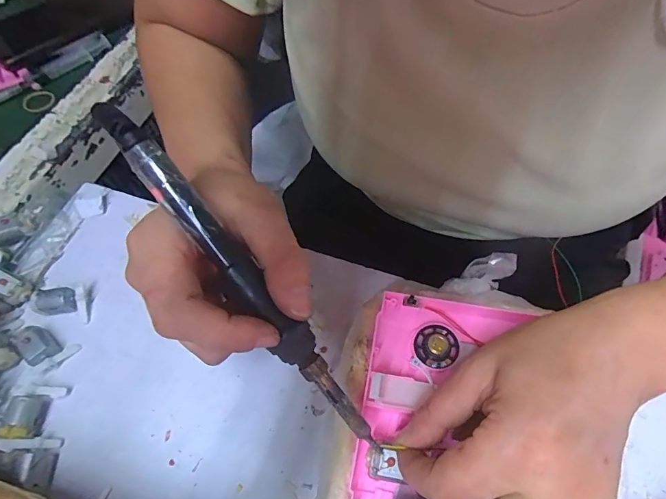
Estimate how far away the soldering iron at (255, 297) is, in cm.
18.1
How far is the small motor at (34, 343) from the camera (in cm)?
27.6
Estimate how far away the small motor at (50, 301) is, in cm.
29.0
